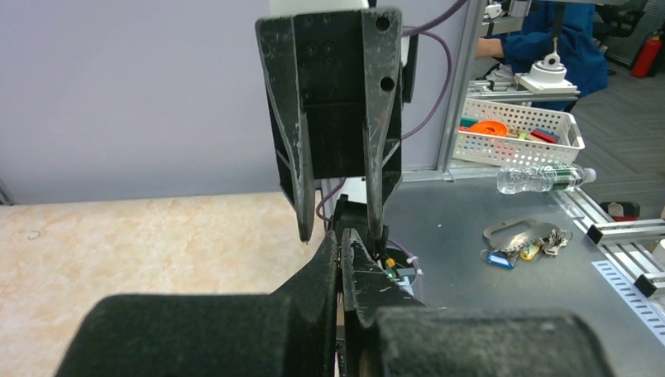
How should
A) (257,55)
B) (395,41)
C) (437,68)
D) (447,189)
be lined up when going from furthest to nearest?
(447,189) → (437,68) → (257,55) → (395,41)

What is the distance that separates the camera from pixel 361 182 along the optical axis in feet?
1.744

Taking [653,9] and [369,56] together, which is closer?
[369,56]

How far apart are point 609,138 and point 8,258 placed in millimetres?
3372

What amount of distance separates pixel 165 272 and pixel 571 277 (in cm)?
70.3

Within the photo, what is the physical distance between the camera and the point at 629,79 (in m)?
3.705

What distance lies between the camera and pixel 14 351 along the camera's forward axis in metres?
0.506

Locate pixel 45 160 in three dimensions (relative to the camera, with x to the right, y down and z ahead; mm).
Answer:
(-620, -61, 783)

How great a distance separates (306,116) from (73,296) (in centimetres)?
58.3

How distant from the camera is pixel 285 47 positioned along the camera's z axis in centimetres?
19.4

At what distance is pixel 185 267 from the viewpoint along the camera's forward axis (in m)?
0.629

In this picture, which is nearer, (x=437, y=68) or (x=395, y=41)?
(x=395, y=41)

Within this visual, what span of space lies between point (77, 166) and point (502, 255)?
90.0 cm

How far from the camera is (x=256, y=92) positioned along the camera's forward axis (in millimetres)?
734

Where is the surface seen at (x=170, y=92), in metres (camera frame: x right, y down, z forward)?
(-0.323, -0.192, 0.722)

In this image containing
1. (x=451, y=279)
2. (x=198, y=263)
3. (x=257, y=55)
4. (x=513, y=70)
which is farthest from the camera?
(x=513, y=70)

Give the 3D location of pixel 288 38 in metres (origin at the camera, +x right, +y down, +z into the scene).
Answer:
(-0.024, -0.081, 0.193)

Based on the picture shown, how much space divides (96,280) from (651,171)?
2997 mm

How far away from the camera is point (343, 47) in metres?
0.202

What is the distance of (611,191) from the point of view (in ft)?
6.829

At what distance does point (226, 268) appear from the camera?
62.8 centimetres

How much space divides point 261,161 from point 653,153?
2.925m
